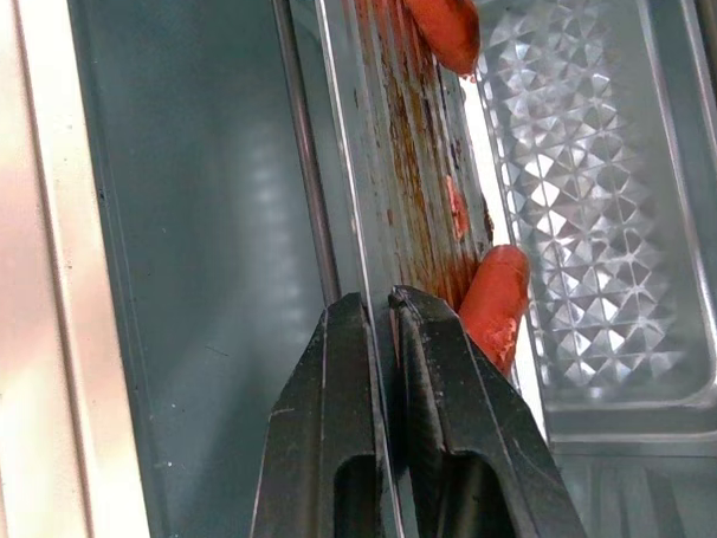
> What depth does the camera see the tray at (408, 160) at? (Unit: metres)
0.135 meters
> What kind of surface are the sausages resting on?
They are on a ridged metal plate with brown stains.
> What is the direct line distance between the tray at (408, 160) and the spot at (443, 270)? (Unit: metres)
0.036 meters
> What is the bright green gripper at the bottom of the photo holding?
The gripper is black, not bright green, and it is holding the edge of a metal plate.
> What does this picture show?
A dark gripper holds the edge of a stained, ridged metal plate with reddish sausages on it, next to a shiny tray with a textured bottom.
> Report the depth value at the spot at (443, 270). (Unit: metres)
0.148 meters
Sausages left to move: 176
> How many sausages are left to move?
There are 176 sausages left to move.
